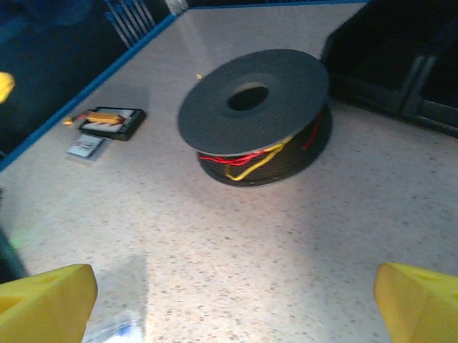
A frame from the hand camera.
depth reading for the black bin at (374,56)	41.8 centimetres
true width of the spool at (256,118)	16.7 centimetres
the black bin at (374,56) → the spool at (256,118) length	23.8 centimetres
